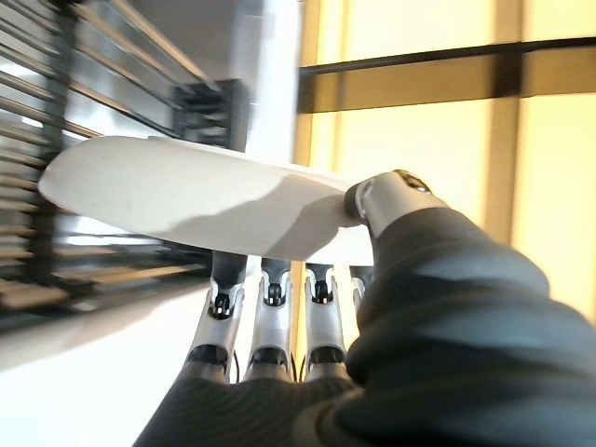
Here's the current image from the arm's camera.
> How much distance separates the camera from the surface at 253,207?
10.9 centimetres
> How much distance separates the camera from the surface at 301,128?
40.8 centimetres
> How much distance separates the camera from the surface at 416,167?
40.4 centimetres
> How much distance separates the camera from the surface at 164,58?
27.1 centimetres
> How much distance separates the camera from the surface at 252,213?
10.8 centimetres
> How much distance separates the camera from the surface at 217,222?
10.9 centimetres
